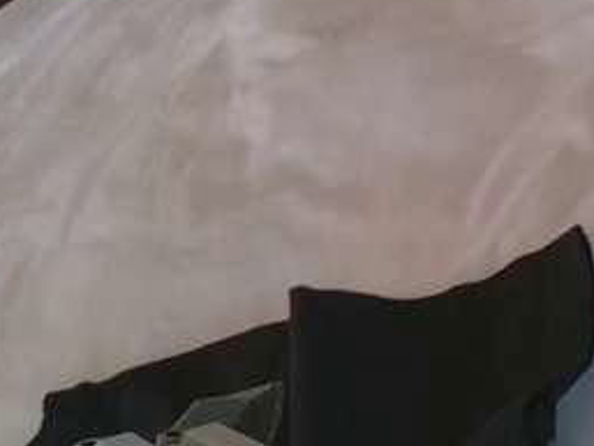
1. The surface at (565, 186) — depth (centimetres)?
40.3
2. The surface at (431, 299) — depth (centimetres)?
39.0
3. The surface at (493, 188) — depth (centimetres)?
45.2
